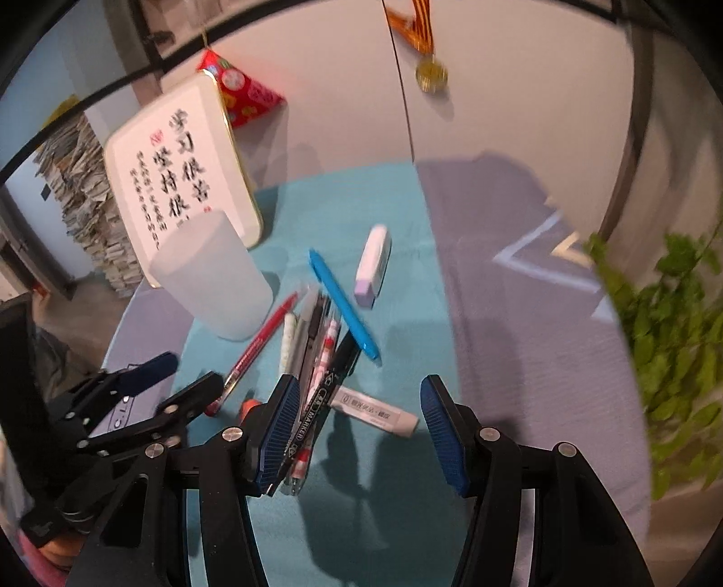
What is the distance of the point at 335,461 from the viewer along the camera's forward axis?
0.156 metres

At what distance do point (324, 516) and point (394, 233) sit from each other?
248 millimetres

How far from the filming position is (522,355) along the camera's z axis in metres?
0.169

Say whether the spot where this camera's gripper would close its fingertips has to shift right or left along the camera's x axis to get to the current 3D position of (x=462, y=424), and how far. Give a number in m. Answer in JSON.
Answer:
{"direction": "right", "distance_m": 0.032}

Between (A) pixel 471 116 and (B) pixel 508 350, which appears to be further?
(A) pixel 471 116

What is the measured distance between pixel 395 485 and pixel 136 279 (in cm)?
152.1

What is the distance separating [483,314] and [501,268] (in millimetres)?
52

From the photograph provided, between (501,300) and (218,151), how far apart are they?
321 mm

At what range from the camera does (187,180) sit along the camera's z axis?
0.835ft

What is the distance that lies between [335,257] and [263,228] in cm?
12.6

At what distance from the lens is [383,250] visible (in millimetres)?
234

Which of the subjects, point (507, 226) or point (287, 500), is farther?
point (507, 226)

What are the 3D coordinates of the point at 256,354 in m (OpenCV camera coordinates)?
(-0.085, 0.038, 0.218)

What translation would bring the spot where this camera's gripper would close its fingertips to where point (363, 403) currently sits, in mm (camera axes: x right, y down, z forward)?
(2, 23, 38)

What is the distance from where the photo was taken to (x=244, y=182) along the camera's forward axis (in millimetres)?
267

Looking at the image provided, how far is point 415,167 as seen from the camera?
34.1 cm

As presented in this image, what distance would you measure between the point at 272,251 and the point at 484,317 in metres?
0.226

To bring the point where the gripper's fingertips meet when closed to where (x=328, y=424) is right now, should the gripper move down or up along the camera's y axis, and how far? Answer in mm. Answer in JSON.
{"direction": "down", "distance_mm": 40}

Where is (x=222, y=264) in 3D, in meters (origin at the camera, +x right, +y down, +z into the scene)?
(-0.099, -0.031, 0.183)

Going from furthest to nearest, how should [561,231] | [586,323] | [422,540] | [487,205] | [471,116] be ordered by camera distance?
[471,116] → [487,205] → [561,231] → [586,323] → [422,540]

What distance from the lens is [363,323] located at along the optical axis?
21.5 cm

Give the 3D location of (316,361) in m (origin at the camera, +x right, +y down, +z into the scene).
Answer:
(-0.030, 0.038, 0.195)

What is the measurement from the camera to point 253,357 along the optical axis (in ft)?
0.708

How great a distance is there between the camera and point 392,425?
15.6 cm

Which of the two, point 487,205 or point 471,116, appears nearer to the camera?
point 487,205

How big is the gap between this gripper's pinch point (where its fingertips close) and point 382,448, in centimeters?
5.9

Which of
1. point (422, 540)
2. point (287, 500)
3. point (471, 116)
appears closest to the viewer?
point (422, 540)
